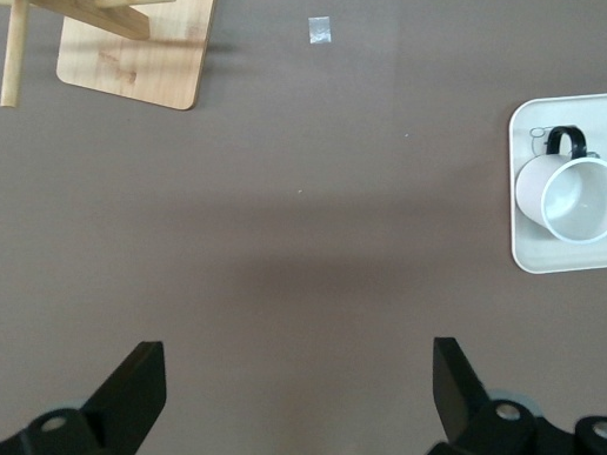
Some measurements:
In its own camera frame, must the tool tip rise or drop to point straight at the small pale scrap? Up
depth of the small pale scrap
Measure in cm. 53 centimeters
